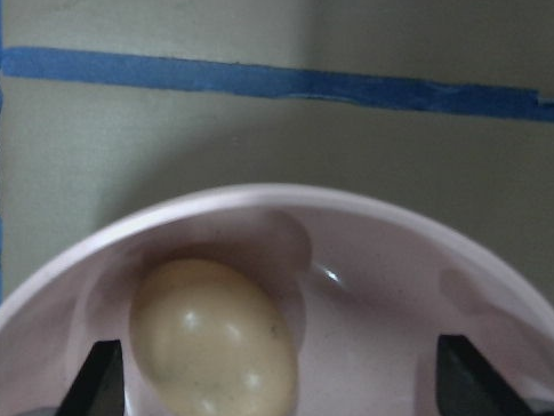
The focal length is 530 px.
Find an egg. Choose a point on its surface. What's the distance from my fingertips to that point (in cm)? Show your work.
Where the fingertips would meet: at (275, 353), depth ~ 16.0 cm
Egg: at (213, 344), depth ~ 15.2 cm
Forward = object depth - fingertip depth = 15.2 - 16.0 = -0.8 cm
Right of the fingertips ~ -1.9 cm
Down from the fingertips ~ -0.6 cm
Straight-line distance = sqrt(forward**2 + right**2 + down**2) = sqrt((-0.8)**2 + (-1.9)**2 + (-0.6)**2) = 2.1 cm
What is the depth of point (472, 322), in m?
0.161
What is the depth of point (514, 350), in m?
0.143
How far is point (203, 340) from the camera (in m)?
0.151
